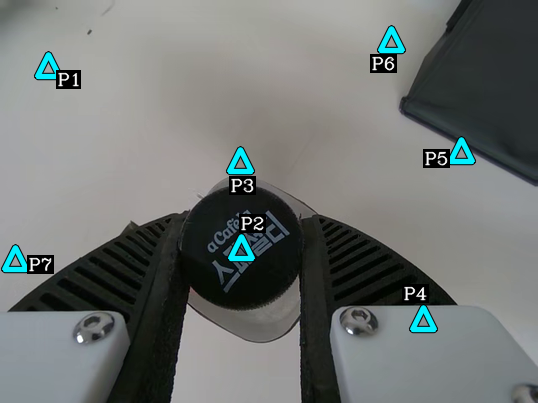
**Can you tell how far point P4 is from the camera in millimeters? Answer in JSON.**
{"result_mm": 64}

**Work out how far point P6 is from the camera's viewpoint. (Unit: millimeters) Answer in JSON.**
{"result_mm": 370}

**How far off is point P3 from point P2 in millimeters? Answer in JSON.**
{"result_mm": 247}

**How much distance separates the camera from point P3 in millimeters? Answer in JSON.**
{"result_mm": 335}

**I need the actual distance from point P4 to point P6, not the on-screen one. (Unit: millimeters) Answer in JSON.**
{"result_mm": 385}

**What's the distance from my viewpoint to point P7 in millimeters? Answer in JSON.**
{"result_mm": 313}

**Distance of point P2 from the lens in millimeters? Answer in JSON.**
{"result_mm": 95}

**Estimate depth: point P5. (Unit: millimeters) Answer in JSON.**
{"result_mm": 334}

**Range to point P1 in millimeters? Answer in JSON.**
{"result_mm": 370}

